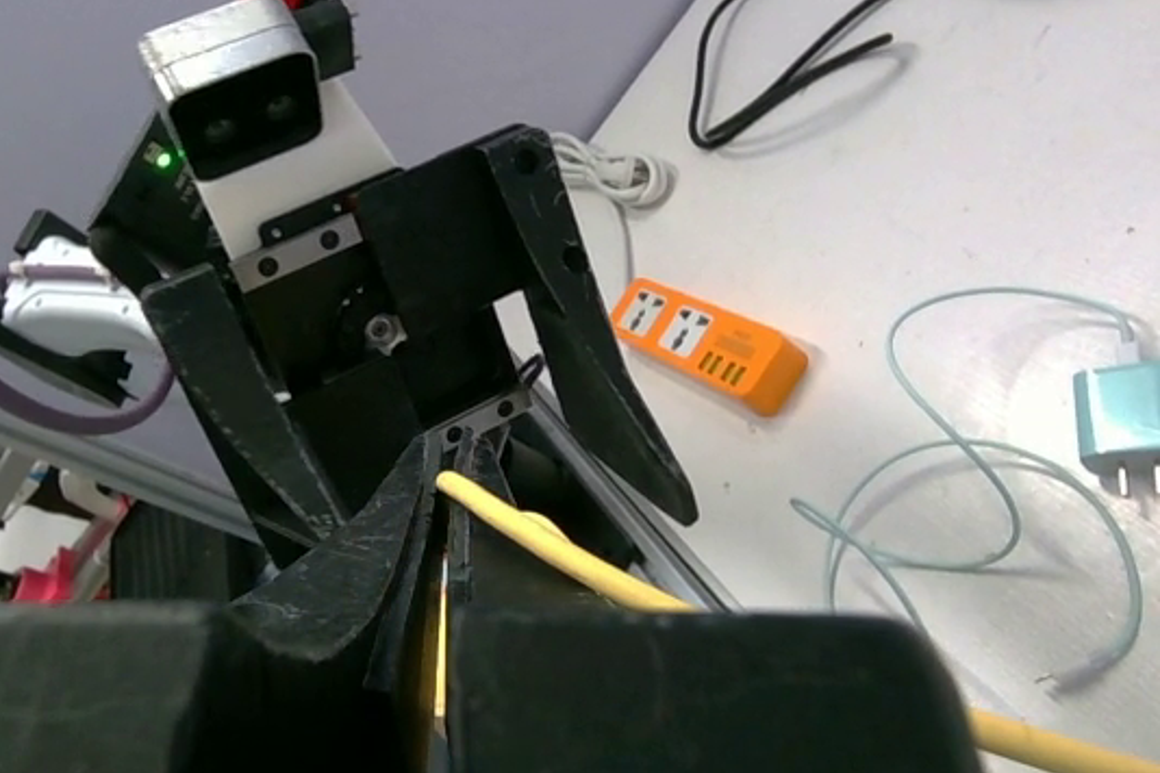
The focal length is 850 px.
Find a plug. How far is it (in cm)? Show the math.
Pixel: (1113, 398)
Edge pixels: (1116, 365), (1116, 491)
Apparent size = 491 − 365 = 126 px
Physical size ≈ 5.7 cm
Distance = focal length × physical size ÷ apparent size = 850 × 5.7 ÷ 126 = 38.5 cm
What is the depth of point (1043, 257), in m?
0.450
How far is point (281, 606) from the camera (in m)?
0.077
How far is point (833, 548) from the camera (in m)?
0.466
